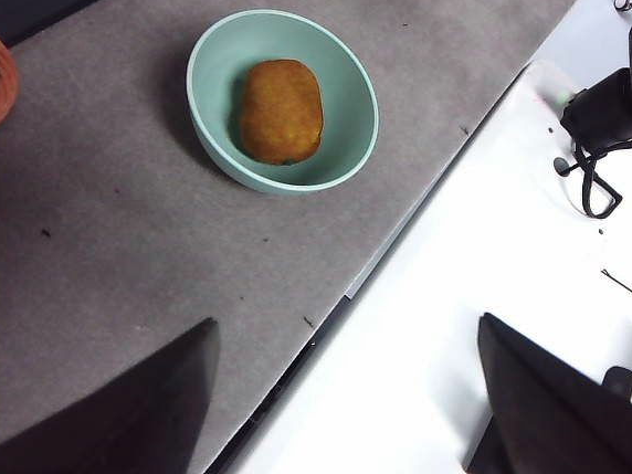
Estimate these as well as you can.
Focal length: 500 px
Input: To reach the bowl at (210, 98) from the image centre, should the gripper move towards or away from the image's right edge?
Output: away from
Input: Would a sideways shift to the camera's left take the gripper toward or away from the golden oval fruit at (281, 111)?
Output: toward
